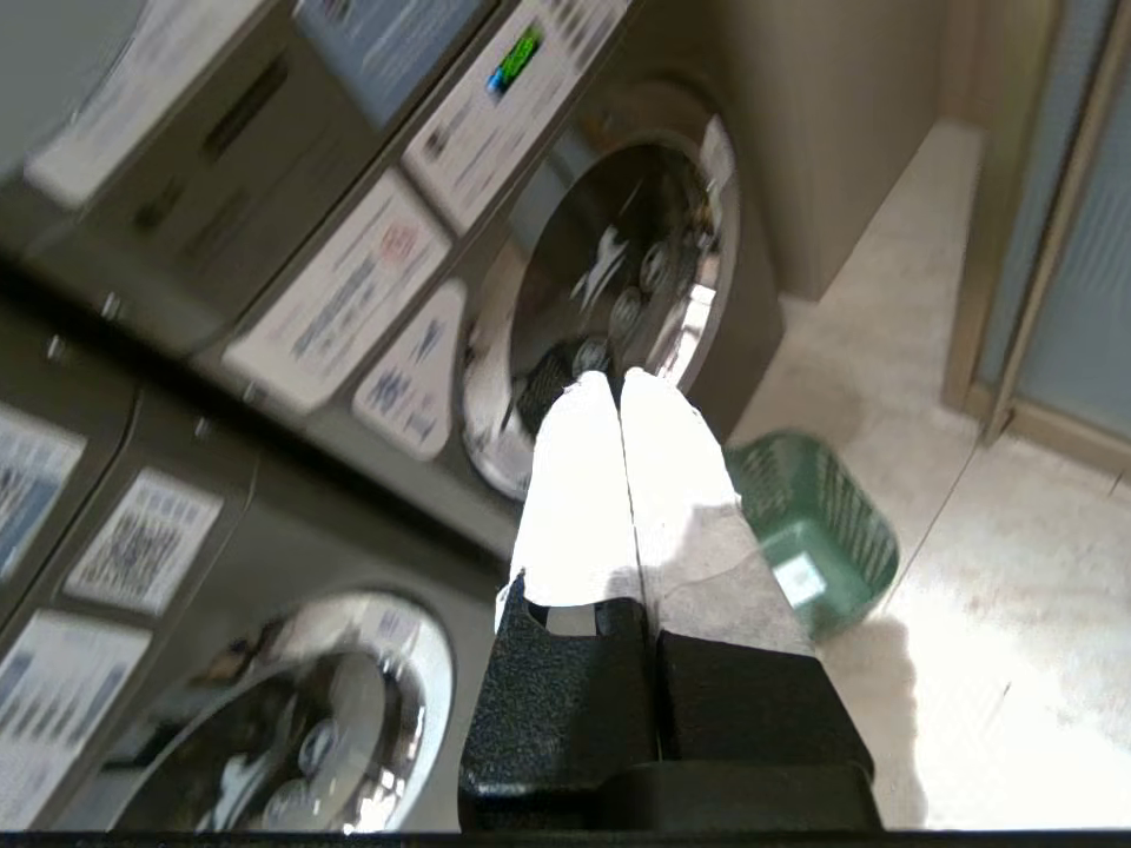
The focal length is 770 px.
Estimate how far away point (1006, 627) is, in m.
1.201
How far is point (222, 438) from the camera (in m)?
0.657
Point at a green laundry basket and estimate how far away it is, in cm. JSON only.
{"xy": [794, 484], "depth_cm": 116.5}
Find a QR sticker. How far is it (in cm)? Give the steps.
Position in the image: (140, 555)
Edge pixels: (110, 603), (181, 483)
Span in pixels = sqrt((181 - 110)**2 + (603 - 483)**2) = 139 px
Real span ~ 10.5 cm
Depth = focal length * real span / span in pixels = 770 * 10.5 / 139 = 58.2 cm
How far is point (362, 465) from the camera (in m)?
0.772
